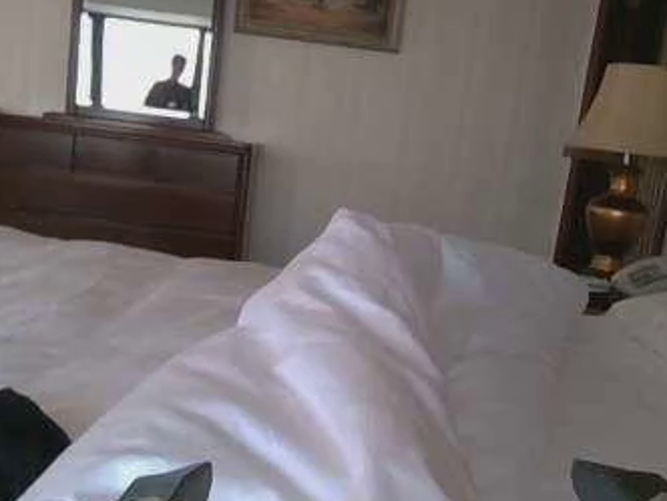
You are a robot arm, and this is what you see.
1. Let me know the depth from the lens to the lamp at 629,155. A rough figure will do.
From the viewpoint of this photo, the lamp at 629,155 is 256 centimeters away.
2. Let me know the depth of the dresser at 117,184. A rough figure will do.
From the viewpoint of this photo, the dresser at 117,184 is 343 centimeters away.
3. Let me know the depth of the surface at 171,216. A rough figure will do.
From the viewpoint of this photo, the surface at 171,216 is 345 centimeters away.
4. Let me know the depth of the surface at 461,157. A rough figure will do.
From the viewpoint of this photo, the surface at 461,157 is 390 centimeters away.
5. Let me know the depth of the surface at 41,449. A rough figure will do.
From the viewpoint of this photo, the surface at 41,449 is 76 centimeters away.
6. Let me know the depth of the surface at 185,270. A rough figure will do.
From the viewpoint of this photo, the surface at 185,270 is 178 centimeters away.
